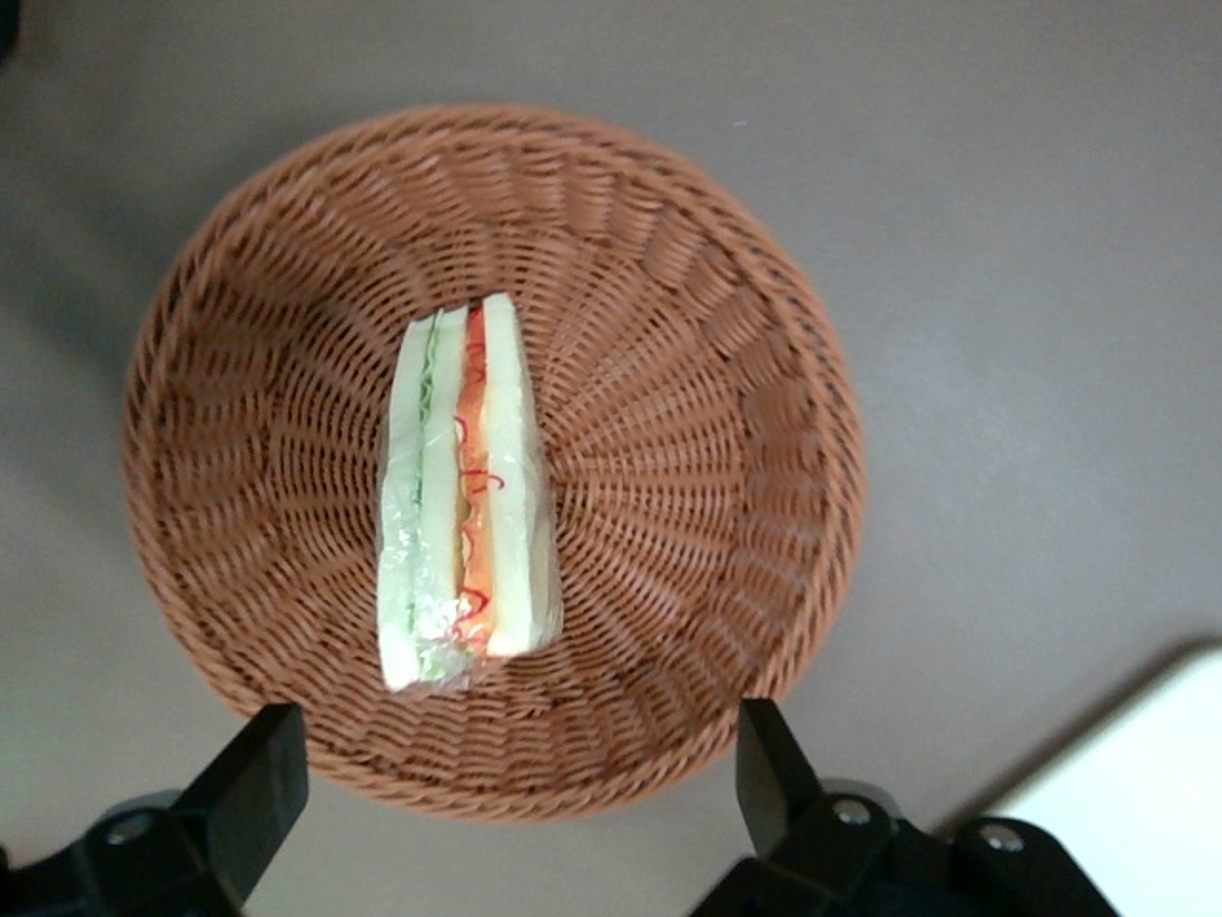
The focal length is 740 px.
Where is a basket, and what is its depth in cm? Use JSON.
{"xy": [669, 381], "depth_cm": 31.8}
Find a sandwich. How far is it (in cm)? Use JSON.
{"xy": [466, 503], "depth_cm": 24.8}
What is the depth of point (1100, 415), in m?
0.340
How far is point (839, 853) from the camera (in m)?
0.092
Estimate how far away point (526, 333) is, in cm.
31.4
